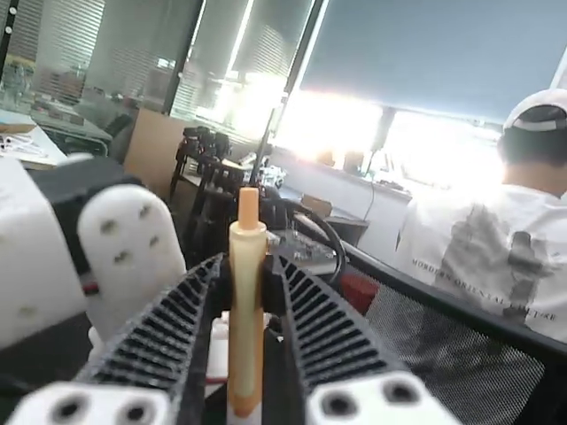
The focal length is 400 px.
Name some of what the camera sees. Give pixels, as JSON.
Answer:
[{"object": "yellow pen", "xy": [245, 320]}]

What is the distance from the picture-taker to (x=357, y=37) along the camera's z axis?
8.844 ft

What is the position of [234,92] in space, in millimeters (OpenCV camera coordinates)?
(-337, -891, 3122)

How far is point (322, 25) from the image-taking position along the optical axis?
9.669ft

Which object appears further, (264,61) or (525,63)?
(264,61)

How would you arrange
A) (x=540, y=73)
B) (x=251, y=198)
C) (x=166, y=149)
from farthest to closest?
(x=166, y=149)
(x=540, y=73)
(x=251, y=198)

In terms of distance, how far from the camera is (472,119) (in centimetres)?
207.1

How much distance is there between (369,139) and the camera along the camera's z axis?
2484 mm

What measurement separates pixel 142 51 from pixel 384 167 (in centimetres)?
180.3

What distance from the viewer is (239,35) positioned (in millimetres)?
3123

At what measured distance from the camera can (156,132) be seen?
2520 mm

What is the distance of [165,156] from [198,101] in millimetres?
719

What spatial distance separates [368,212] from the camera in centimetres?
238.0

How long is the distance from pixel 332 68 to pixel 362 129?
21.92 inches

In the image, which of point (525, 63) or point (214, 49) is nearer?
point (525, 63)

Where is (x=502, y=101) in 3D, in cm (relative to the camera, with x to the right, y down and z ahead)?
(109.8, -51.8, 197.2)

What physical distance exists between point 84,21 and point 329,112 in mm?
1628

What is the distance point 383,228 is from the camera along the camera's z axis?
2.29 metres
